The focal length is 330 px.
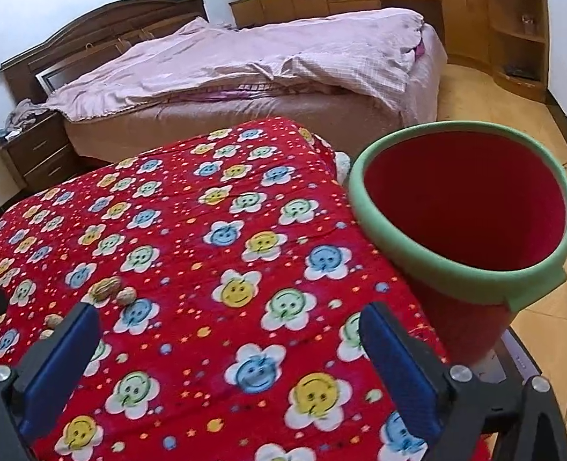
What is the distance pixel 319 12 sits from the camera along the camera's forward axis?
2730 millimetres

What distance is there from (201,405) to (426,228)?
0.381 m

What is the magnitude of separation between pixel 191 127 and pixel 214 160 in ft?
2.539

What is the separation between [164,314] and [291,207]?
0.155 metres

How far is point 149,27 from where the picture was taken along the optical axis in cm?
223.5

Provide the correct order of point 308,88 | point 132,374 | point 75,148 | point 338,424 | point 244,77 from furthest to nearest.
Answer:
point 75,148 → point 244,77 → point 308,88 → point 132,374 → point 338,424

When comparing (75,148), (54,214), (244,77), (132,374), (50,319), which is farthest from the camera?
(75,148)

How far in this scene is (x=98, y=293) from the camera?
0.261 metres

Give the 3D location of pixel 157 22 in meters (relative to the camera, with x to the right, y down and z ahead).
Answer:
(-1.036, -1.821, 2.307)

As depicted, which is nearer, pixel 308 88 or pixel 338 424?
pixel 338 424

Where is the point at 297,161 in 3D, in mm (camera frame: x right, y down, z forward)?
(18, -82, 387)

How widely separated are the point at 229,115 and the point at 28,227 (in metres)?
0.754

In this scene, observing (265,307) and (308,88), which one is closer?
(265,307)

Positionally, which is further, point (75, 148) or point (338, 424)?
point (75, 148)

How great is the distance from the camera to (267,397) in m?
0.181

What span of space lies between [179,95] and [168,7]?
6.616 feet

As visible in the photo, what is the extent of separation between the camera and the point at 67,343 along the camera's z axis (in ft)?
0.256

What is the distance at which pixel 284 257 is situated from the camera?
27.3 cm

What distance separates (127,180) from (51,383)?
0.431 metres

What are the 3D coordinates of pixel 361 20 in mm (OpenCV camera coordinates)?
(503, -1186, 1592)

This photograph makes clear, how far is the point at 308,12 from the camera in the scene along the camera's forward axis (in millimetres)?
2784

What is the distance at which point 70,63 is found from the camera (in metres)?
1.736

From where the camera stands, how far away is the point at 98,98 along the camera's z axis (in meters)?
1.480
